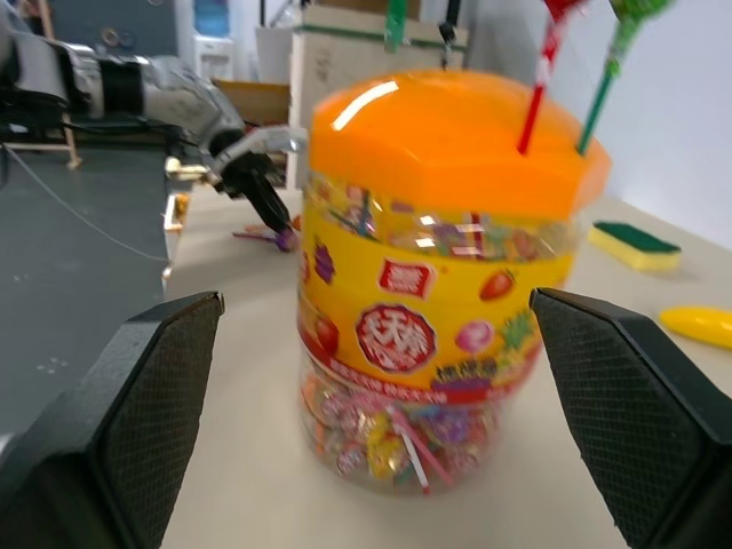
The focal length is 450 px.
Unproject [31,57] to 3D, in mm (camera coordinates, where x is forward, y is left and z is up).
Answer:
(357, 262, 173)

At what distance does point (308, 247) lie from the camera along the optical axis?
21.3 centimetres

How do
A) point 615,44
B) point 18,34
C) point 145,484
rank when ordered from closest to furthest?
1. point 145,484
2. point 615,44
3. point 18,34

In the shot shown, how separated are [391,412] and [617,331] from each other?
16.3cm

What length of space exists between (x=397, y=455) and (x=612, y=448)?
17.9 cm

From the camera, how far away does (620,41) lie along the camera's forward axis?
155 mm

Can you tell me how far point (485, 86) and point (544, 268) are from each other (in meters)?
0.082

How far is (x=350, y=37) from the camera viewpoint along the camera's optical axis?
1010mm

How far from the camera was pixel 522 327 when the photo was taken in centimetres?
19.7

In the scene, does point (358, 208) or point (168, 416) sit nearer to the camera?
point (168, 416)

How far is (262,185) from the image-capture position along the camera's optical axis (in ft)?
1.606

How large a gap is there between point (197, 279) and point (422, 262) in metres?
0.321

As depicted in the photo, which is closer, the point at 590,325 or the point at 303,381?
the point at 590,325

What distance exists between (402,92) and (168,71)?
1.114 feet

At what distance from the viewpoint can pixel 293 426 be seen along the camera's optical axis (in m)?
0.297

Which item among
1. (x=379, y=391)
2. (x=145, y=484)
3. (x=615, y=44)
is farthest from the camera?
(x=379, y=391)

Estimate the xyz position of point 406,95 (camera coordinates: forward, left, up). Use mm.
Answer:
(186, -20, 74)

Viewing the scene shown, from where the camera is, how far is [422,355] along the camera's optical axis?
199 millimetres

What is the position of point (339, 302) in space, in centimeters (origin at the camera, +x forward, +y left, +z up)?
(20.4, 0.9, -1.3)

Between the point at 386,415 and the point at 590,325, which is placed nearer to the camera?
the point at 590,325

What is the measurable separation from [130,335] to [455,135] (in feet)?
0.437

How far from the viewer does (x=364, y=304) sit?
0.644 feet

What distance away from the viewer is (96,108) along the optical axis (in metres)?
0.408
